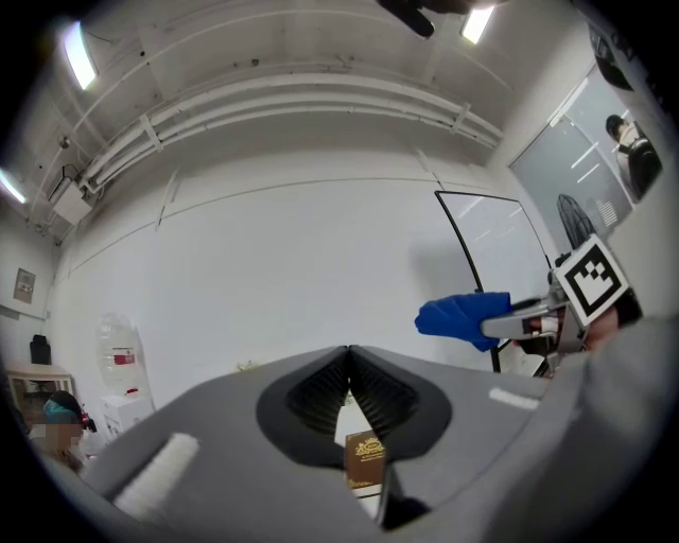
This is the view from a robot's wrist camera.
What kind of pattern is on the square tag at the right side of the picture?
It has a black-and-white blocky pattern, like a fiducial marker.

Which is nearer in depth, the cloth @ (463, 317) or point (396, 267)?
The cloth @ (463, 317).

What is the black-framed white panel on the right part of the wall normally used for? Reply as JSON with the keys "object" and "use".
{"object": "whiteboard", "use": "writing and drawing with erasable markers"}

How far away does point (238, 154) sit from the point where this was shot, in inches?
44.3 inches.

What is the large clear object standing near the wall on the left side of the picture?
It looks like a large clear plastic water bottle on top of a white dispenser.

